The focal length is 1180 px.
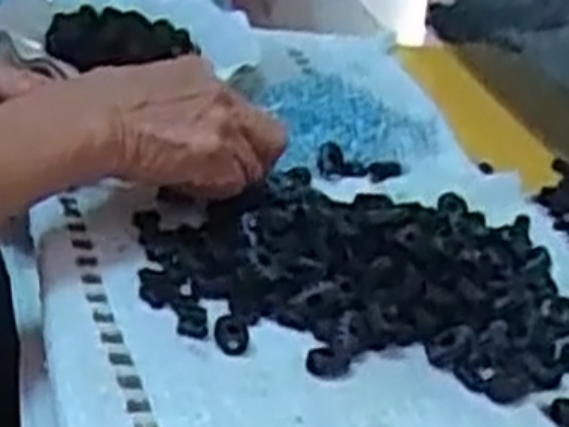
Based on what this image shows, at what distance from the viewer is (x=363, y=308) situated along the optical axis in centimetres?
60.4

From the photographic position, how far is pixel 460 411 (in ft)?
1.870

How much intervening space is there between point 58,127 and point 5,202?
50 mm

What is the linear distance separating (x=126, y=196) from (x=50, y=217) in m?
0.044

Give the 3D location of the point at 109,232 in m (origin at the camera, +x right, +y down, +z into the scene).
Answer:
(-0.096, 0.010, 0.646)

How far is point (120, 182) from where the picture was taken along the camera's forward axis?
2.077ft

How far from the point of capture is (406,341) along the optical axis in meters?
0.601

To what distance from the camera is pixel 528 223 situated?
714 millimetres

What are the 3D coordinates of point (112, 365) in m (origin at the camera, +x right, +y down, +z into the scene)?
(-0.081, 0.072, 0.550)

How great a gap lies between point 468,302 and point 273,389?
119 mm

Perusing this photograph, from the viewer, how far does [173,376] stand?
0.551 metres

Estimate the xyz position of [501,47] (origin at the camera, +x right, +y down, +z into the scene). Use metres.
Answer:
(0.162, -0.126, 0.932)

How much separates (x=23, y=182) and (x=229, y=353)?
0.130m

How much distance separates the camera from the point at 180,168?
2.015 ft

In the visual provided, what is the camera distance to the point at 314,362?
578mm

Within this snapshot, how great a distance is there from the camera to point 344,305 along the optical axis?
0.601 m

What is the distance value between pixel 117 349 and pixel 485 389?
0.178m

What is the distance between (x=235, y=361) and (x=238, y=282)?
5.0 cm
